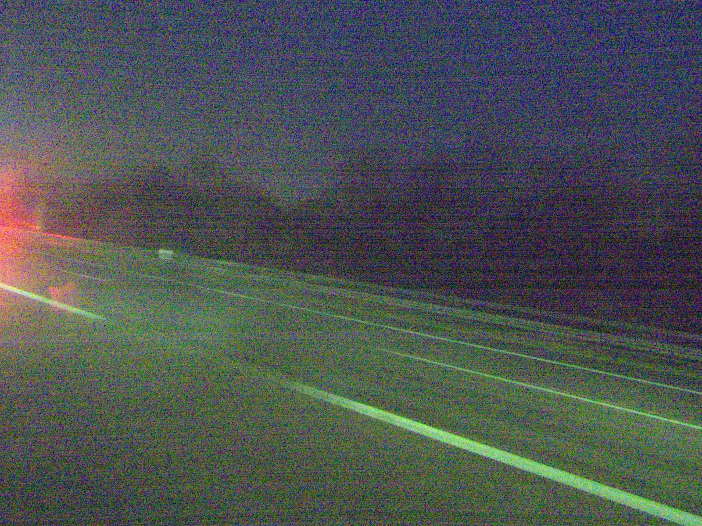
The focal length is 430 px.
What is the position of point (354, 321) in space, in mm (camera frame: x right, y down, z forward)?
(129, 1810, 13993)

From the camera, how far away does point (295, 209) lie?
34.3m

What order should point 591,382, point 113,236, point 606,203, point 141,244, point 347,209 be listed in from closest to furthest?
point 591,382
point 606,203
point 347,209
point 141,244
point 113,236

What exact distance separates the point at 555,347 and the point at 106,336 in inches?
486

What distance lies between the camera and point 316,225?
33096 millimetres

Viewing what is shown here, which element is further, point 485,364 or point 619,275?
point 619,275

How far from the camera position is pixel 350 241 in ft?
100

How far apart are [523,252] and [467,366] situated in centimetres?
1373

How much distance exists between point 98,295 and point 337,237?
73.1 feet

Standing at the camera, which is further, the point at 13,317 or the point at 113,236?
the point at 113,236

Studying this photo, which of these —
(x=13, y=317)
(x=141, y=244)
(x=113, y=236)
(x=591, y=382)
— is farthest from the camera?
(x=113, y=236)

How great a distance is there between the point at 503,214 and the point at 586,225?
424 centimetres

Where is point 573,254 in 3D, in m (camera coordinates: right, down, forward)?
(11.78, -0.42, 22.26)

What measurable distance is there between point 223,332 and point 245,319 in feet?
7.12

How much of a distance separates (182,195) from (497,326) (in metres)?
27.5

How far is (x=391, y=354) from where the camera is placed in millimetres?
8730

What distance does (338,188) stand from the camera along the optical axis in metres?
27.7

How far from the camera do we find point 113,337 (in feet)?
23.6

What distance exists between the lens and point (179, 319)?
9.75 metres

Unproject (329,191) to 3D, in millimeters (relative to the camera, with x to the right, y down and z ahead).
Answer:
(-1349, -4517, 28743)

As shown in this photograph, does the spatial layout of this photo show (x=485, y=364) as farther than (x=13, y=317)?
Yes

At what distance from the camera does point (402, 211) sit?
25.4 meters

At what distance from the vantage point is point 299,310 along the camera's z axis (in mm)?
15135
